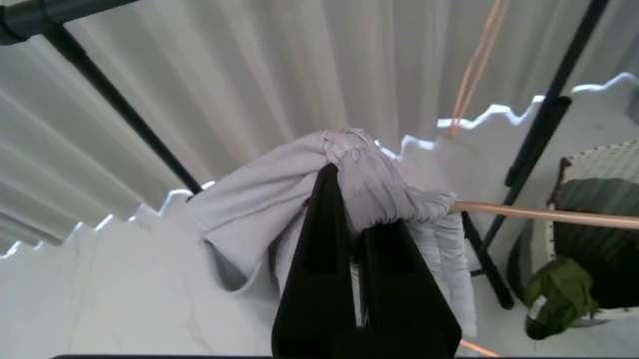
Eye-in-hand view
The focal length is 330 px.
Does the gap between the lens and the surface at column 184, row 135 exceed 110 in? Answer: no
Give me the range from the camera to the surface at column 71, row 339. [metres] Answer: approx. 1.279 m
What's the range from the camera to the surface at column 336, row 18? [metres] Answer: approx. 0.997 m
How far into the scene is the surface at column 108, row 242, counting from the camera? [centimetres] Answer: approx. 151.6 cm
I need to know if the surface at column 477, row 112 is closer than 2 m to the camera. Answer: yes
